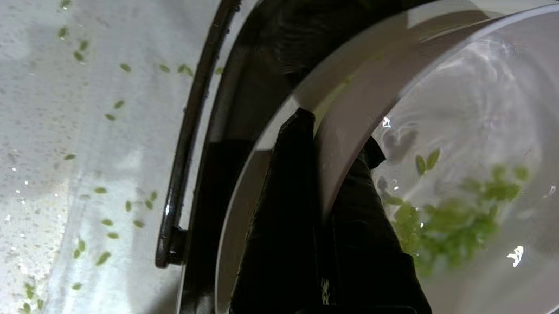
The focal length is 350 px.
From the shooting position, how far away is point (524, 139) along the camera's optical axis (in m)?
0.144

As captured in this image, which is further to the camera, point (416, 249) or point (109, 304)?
point (109, 304)

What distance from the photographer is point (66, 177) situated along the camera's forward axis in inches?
10.93

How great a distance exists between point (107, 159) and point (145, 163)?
3.0cm

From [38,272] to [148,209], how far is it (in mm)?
96

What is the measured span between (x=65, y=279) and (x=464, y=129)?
302 millimetres

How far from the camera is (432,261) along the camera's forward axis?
152 mm

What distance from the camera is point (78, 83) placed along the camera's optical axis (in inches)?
10.85

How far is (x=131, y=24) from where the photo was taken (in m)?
0.278

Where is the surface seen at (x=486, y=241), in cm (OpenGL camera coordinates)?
(8.9, -3.6, -15.1)

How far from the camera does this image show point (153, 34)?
0.281 metres

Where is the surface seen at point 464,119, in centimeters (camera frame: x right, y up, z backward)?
(7.7, 1.5, -14.6)

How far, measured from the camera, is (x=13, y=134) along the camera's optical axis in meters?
0.269

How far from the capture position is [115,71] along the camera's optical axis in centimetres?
27.9

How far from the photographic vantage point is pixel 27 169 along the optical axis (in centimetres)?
27.2

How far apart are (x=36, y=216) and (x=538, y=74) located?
33.1 centimetres

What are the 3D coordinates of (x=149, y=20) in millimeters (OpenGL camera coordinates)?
(-103, 108, -279)

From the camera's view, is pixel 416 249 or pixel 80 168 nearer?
pixel 416 249

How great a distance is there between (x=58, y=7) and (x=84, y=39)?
0.030 m

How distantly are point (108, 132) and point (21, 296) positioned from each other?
0.145 m
